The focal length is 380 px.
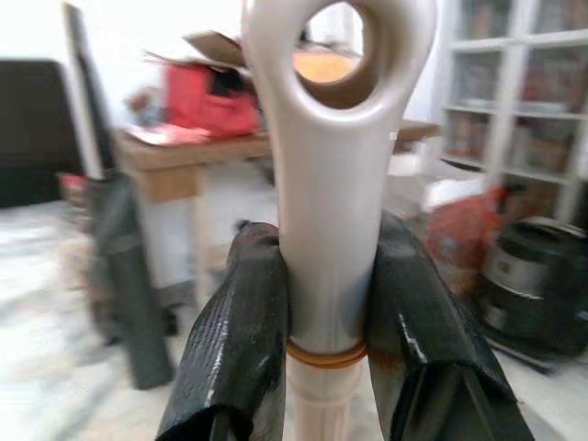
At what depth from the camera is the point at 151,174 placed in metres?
0.829

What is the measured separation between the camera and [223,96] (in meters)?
0.913

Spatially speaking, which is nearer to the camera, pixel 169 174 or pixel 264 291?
pixel 264 291

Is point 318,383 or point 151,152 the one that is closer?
point 318,383

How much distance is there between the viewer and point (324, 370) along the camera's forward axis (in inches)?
3.57

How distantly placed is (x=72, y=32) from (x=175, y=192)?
20.40 inches

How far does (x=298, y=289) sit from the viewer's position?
0.261ft

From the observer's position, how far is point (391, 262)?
0.074m

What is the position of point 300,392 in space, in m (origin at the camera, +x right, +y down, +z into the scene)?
(0.001, 0.047, 0.101)

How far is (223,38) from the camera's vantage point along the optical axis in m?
0.864

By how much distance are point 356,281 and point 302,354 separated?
25mm

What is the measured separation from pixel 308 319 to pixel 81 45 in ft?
3.816

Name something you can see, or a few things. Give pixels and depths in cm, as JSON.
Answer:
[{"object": "cream plastic broom handle", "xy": [331, 220], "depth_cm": 6.9}]

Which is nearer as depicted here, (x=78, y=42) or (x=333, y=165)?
(x=333, y=165)

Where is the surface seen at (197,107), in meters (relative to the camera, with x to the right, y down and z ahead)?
(-0.244, -0.277, 0.919)

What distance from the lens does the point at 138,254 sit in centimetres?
92.9

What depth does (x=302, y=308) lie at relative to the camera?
82 millimetres

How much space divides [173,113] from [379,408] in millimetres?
1018
